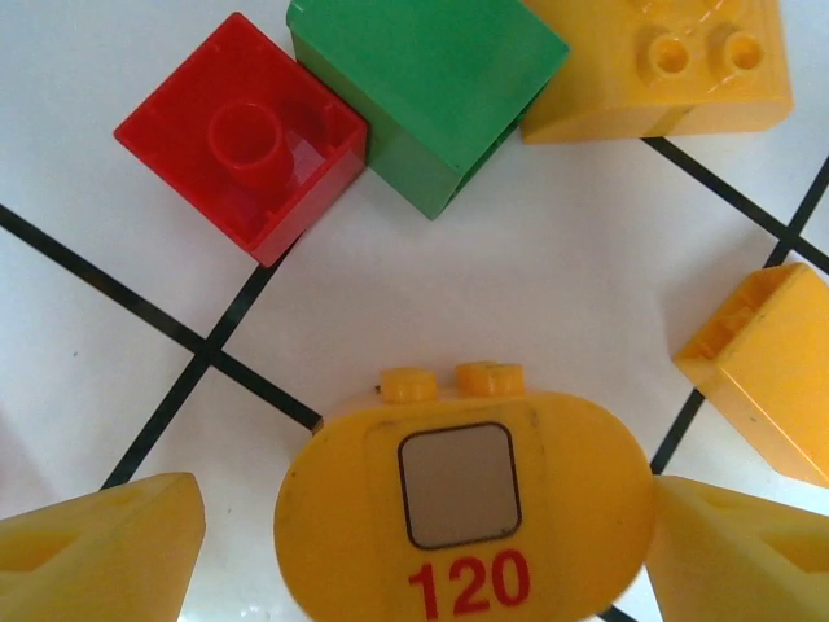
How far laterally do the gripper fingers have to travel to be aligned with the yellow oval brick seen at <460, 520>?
0.6 centimeters right.

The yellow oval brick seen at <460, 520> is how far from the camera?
7.8 centimeters.

